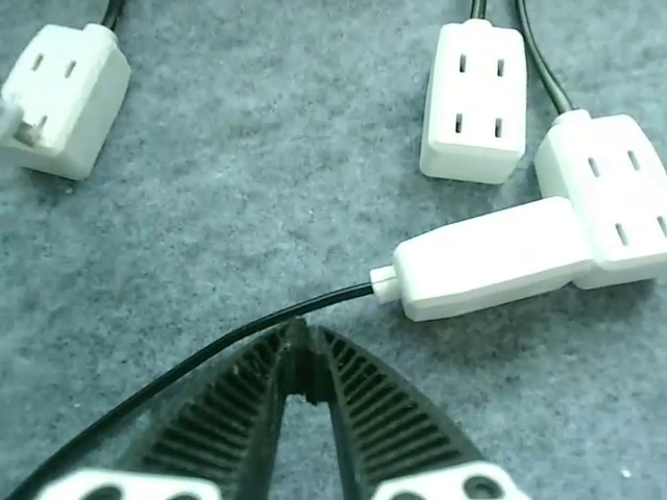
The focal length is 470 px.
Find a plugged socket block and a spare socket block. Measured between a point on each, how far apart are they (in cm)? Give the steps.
Plugged socket block: at (615, 198), depth ≈ 13.1 cm
Spare socket block: at (475, 90), depth ≈ 14.6 cm
Offset across the image ≈ 4.9 cm
Depth offset = 14.6 - 13.1 = 1.5 cm
Straight-line distance = √(offset across the image² + depth offset²) = √(4.9² + 1.5²) = 5.1 cm
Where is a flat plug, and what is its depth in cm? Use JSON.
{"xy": [484, 259], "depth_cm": 12.3}
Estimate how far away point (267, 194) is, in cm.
16.0
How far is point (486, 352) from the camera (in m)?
0.14
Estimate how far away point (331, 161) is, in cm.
16.3
